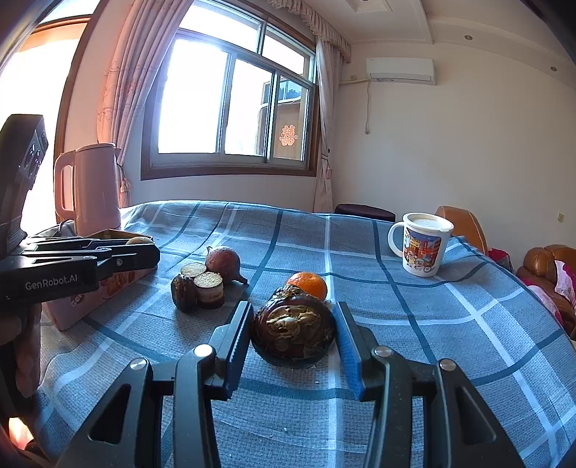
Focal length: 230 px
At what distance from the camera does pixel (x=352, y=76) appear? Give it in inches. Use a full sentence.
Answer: Pixel (x=352, y=76) is at a depth of 86.4 in.
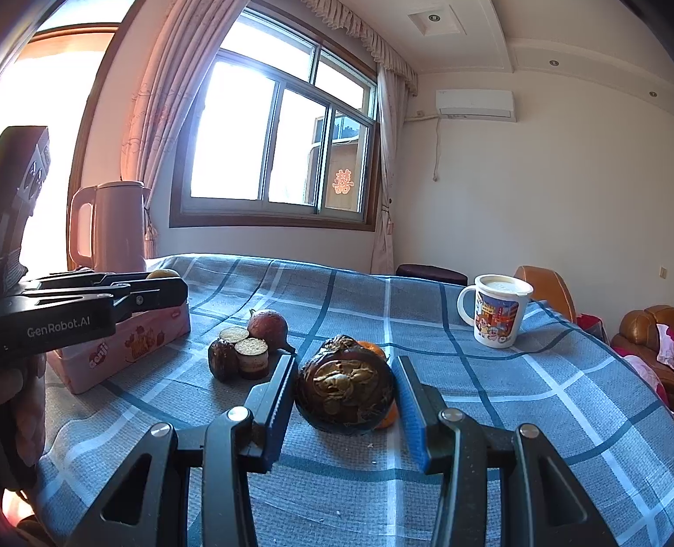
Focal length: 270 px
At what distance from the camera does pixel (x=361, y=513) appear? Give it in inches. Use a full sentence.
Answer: Pixel (x=361, y=513) is at a depth of 4.2 in.
